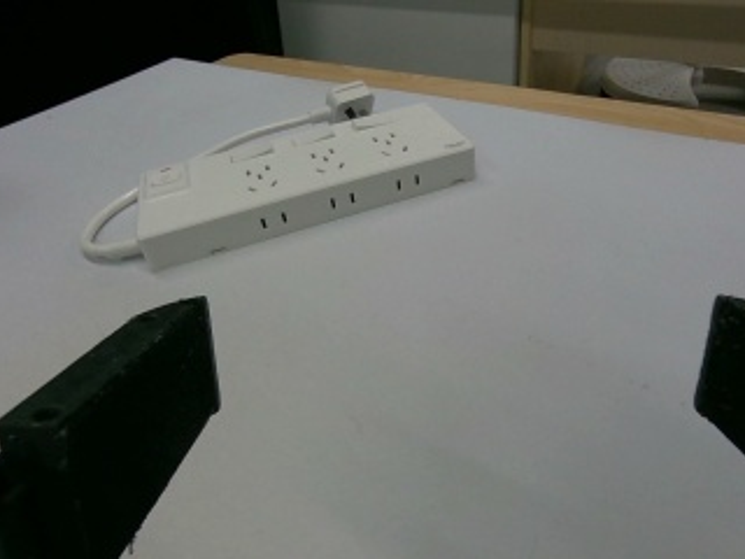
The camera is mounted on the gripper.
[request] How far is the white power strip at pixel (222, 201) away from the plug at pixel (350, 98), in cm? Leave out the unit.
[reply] 14.5
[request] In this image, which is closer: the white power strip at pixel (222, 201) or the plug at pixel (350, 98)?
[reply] white power strip
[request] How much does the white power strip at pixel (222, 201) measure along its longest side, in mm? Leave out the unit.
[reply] 207
